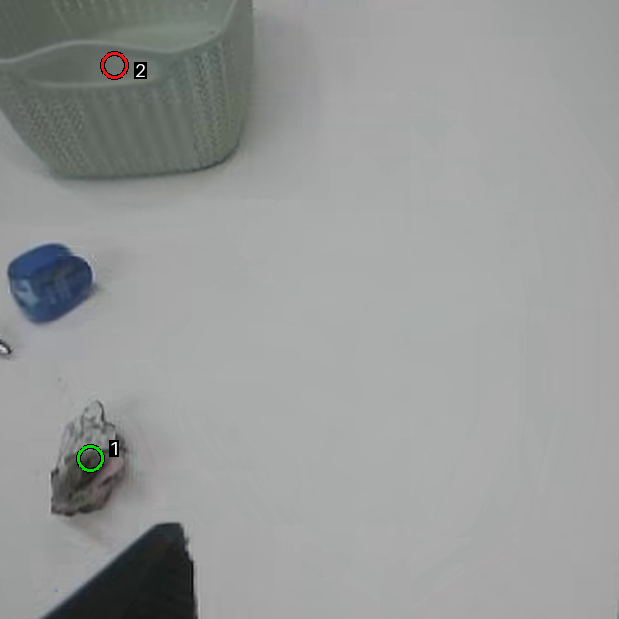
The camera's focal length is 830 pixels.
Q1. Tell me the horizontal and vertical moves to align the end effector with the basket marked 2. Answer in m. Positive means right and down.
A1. [-0.149, -0.036]

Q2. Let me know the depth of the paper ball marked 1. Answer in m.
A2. 0.364

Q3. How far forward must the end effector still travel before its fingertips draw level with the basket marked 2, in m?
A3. 0.381

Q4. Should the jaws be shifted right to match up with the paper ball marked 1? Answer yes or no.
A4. no

